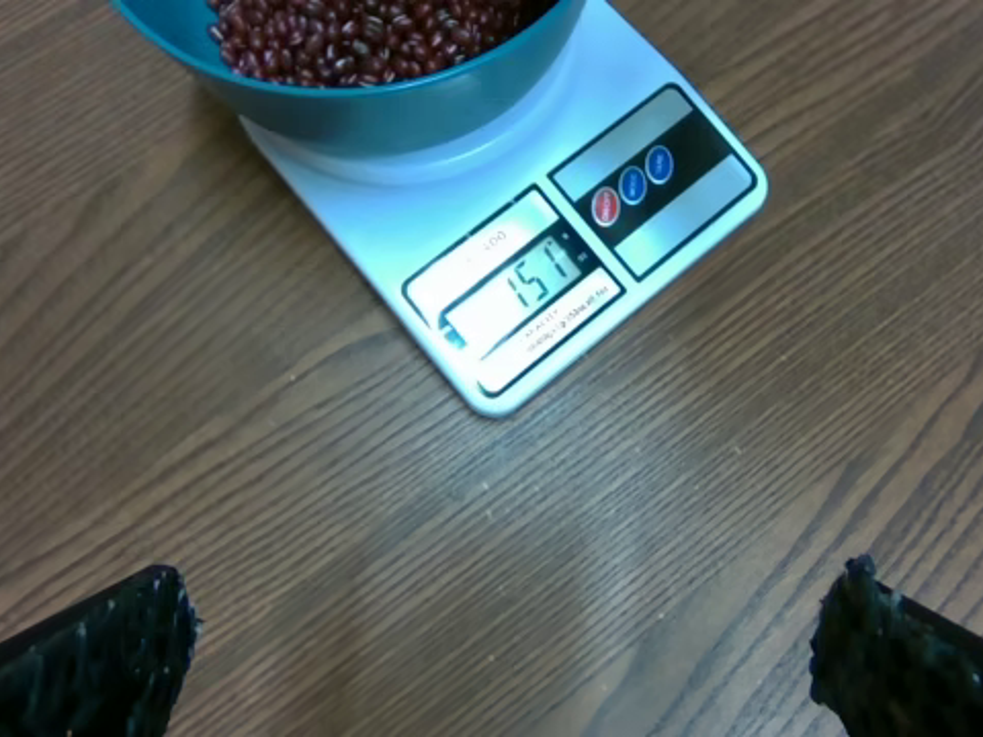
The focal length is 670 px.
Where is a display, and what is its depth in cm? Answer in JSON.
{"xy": [543, 273], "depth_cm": 25.5}
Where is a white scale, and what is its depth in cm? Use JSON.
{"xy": [517, 232], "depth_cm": 25.7}
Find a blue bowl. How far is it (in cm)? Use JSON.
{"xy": [394, 119], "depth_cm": 19.7}
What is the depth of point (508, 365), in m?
0.248
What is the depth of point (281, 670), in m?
0.238
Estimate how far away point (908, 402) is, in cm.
26.2
